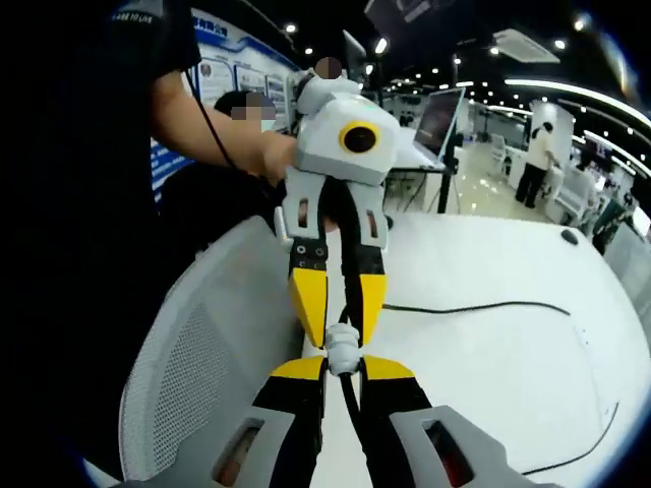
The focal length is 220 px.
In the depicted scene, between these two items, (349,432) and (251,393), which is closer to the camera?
(349,432)

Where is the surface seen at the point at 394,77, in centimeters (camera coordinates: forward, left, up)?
(384.3, -144.2, 427.8)

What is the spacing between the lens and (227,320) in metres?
0.238

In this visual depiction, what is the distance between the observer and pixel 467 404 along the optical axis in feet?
0.641

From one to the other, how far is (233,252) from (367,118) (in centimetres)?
23.9

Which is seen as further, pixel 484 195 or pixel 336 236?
pixel 484 195

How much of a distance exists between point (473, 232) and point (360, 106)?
55.2cm

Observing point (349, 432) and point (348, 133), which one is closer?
point (348, 133)

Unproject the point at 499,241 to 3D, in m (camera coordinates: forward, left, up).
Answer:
(0.476, -0.463, 0.030)

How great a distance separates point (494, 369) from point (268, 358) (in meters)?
0.341

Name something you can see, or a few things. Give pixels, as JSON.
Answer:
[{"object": "cable", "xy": [351, 392]}]

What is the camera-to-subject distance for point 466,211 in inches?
89.08

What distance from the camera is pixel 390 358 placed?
273 mm

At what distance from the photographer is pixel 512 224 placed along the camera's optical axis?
0.552 m

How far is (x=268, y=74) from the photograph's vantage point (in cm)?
189.1

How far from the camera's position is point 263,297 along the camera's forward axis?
30.0cm

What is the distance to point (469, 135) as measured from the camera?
4.082m
